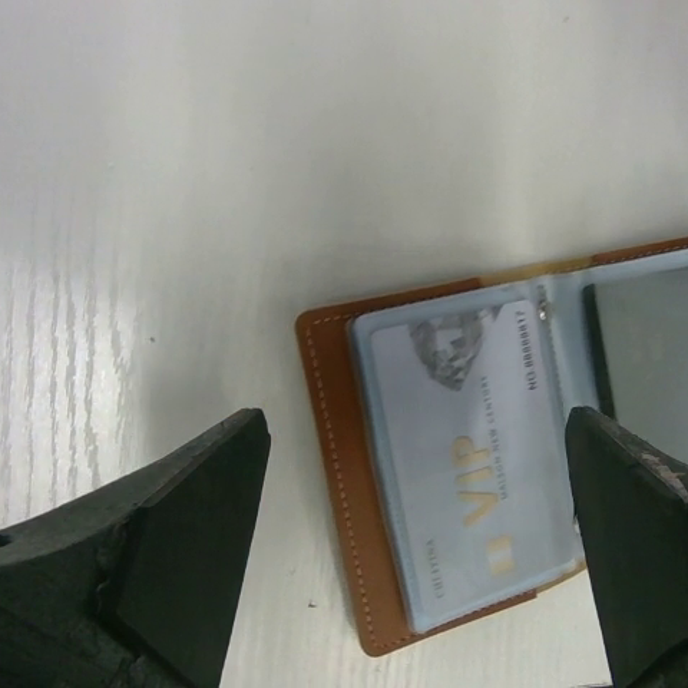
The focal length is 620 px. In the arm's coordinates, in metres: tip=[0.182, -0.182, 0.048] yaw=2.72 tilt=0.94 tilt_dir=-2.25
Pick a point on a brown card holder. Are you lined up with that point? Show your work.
Brown card holder: pixel (390, 637)
Where the gripper would land if it went straight down: (382, 412)
Gap right in the picture ≈ 0.003 m
Gap up in the picture ≈ -0.069 m
Picture right, in the arm's axes = (cos(yaw), sin(yaw)) = (cos(2.72), sin(2.72)) = (-0.912, 0.409)
Picture up, in the arm's axes = (-sin(yaw), cos(yaw)) = (-0.409, -0.912)
Move = gap right × picture right + gap up × picture up = 0.003 × (-0.912, 0.409) + (-0.069) × (-0.409, -0.912) = (0.025, 0.064) m
Goal = tip + move = (0.182, -0.182) + (0.025, 0.064) = (0.207, -0.118) m
Length of the move = √(0.025² + 0.064²) = 0.069 m
Lined up (within 0.02 m)? 0.069 ≥ 0.02, so no
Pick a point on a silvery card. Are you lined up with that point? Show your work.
Silvery card: pixel (466, 429)
Where the gripper would land if it went straight down: (382, 412)
Gap right in the picture ≈ 0.026 m
Gap up in the picture ≈ -0.006 m
Picture right, in the arm's axes = (cos(yaw), sin(yaw)) = (cos(2.72), sin(2.72)) = (-0.912, 0.409)
Picture up, in the arm's axes = (-sin(yaw), cos(yaw)) = (-0.409, -0.912)
Move = gap right × picture right + gap up × picture up = 0.026 × (-0.912, 0.409) + (-0.006) × (-0.409, -0.912) = (-0.021, 0.016) m
Goal = tip + move = (0.182, -0.182) + (-0.021, 0.016) = (0.161, -0.166) m
Length of the move = √((-0.021)² + 0.016²) = 0.026 m
Lined up (within 0.02 m)? 0.026 ≥ 0.02, so no
